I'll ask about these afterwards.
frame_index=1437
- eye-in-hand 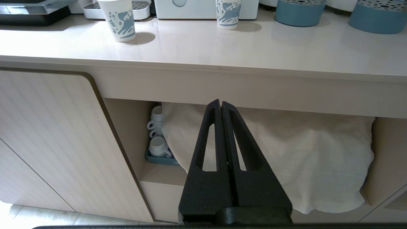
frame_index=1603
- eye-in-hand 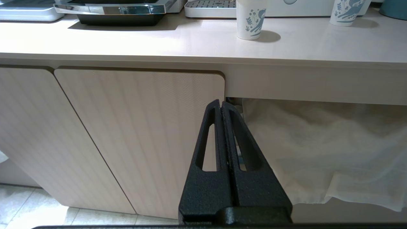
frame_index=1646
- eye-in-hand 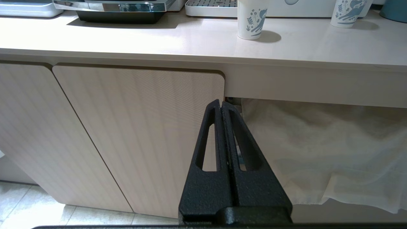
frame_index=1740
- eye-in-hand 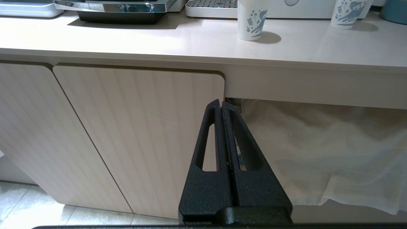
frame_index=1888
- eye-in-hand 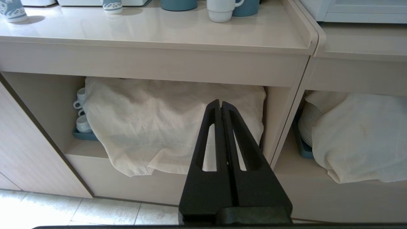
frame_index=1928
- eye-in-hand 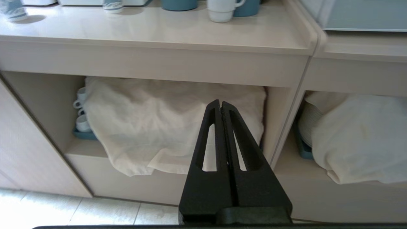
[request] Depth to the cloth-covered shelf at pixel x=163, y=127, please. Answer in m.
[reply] I'd say 0.790 metres.
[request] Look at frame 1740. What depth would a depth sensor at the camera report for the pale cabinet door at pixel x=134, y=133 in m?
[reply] About 0.613 metres from the camera.
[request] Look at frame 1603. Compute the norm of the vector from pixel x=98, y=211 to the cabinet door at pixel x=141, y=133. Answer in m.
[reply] It comes to 0.776 metres.
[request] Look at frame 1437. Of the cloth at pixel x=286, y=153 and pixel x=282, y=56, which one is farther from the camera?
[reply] I'd go with the cloth at pixel x=286, y=153.
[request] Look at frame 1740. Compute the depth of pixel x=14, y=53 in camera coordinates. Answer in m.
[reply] About 0.480 metres from the camera.
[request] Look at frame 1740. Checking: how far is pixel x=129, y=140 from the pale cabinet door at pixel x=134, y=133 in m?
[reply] The distance is about 0.047 metres.
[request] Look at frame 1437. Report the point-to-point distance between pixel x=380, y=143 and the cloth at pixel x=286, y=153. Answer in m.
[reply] Best guess: 0.301 metres.
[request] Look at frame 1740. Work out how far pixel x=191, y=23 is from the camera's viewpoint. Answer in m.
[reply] 0.573 metres or so.
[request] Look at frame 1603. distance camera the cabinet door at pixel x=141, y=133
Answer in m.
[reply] Close to 0.609 metres.
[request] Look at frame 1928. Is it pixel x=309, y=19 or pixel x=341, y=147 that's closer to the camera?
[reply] Pixel x=309, y=19 is nearer.
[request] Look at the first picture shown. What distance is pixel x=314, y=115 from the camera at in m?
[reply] It's roughly 0.686 metres from the lens.
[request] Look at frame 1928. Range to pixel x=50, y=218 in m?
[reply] It's 1.046 metres away.
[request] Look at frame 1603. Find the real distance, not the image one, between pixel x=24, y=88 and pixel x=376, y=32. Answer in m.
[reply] About 0.893 metres apart.
